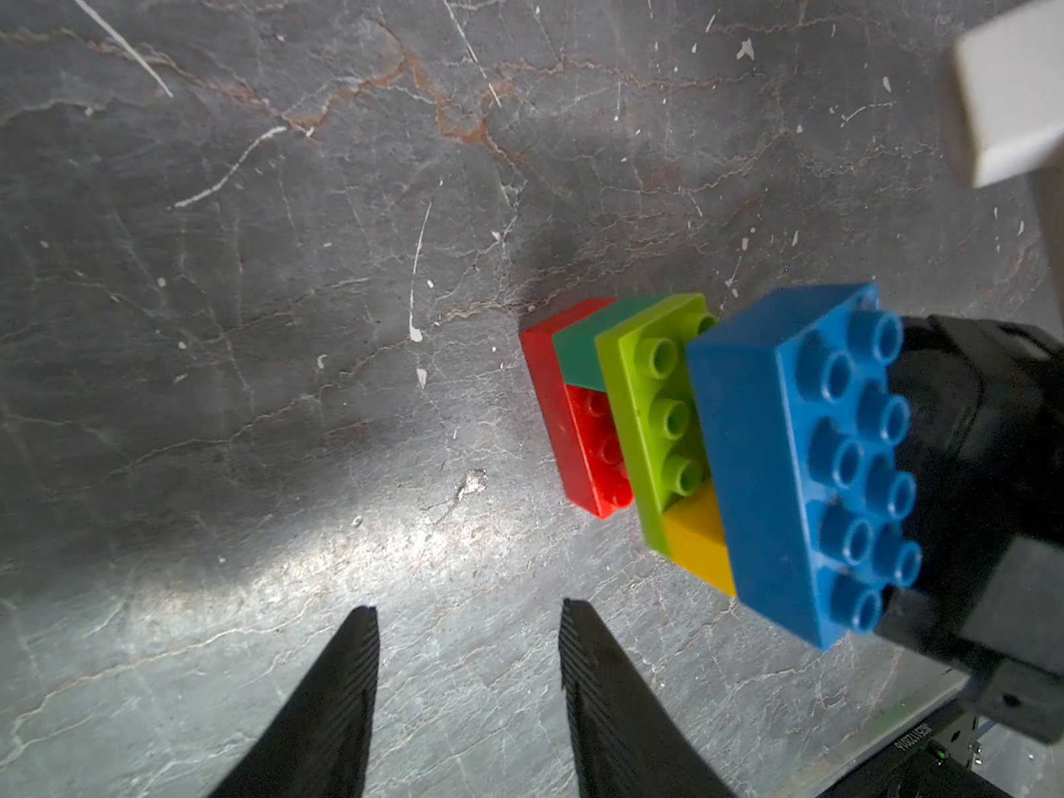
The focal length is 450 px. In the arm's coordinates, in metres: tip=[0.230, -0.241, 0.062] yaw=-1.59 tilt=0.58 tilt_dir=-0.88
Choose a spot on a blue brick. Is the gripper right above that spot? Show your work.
Blue brick: at (802, 417)
Going straight down, the gripper lands at: (397, 540)
Gap right in the image ≈ 0.051 m
Gap up in the image ≈ 0.046 m
Image right, in the arm's axes = (cos(yaw), sin(yaw)) = (cos(-1.59), sin(-1.59)) = (-0.019, -1.000)
Image up, in the arm's axes = (-sin(yaw), cos(yaw)) = (1.000, -0.019)
Move = gap right * image right + gap up * image up = 0.051 * (-0.019, -1.000) + 0.046 * (1.000, -0.019) = (0.045, -0.052) m
New position = tip + move = (0.230, -0.241) + (0.045, -0.052) = (0.275, -0.293) m
Distance to move = sqrt(0.045^2 + (-0.052)^2) = 0.069 m
Lined up (within 0.02 m)? 0.069 >= 0.02, so no
